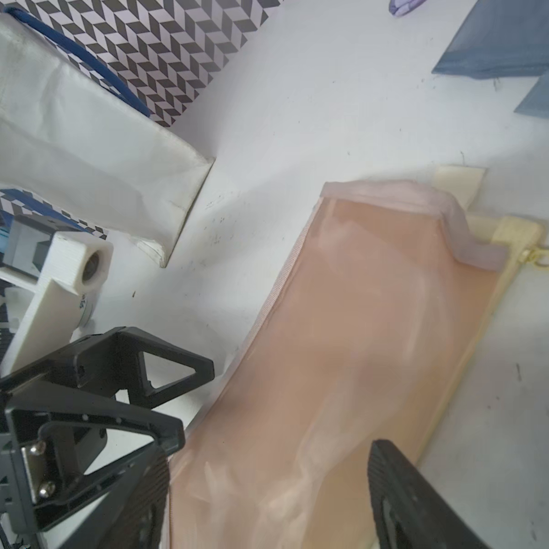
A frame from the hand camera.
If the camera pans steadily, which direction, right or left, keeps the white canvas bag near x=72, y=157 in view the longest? Left.
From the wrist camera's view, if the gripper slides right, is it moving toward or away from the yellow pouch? Toward.
